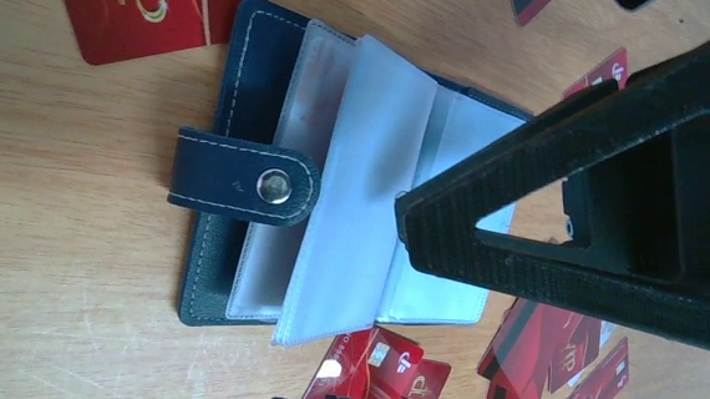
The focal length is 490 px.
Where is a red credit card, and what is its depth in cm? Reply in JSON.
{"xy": [135, 5], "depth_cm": 13.0}
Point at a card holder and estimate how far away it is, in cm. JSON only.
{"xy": [221, 182], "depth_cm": 13.3}
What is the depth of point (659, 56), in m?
0.273
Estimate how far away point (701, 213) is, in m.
0.101
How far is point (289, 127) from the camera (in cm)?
14.4
